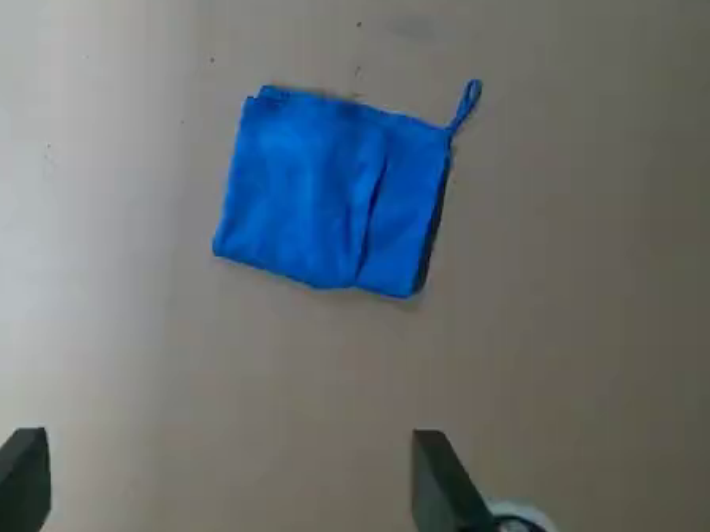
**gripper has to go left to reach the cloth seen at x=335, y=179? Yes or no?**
No

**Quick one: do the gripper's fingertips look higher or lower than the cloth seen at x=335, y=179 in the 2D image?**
Lower

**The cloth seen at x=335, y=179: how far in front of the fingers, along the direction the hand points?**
34.4 cm

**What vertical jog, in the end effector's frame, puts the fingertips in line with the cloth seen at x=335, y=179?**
Up: 4.8 cm

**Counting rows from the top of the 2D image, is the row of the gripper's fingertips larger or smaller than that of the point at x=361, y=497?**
Smaller

